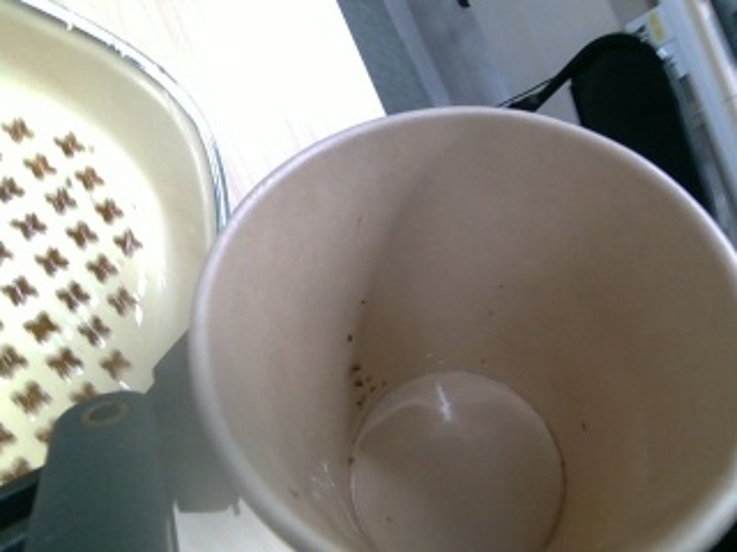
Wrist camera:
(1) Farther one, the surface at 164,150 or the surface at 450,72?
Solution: The surface at 450,72 is further away.
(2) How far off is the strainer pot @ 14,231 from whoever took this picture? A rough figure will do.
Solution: Its depth is about 14 centimeters.
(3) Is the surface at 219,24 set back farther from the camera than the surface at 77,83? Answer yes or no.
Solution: Yes
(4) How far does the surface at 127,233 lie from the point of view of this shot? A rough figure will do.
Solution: Roughly 16 centimeters.
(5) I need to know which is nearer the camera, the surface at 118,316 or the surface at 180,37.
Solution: That's the surface at 118,316.
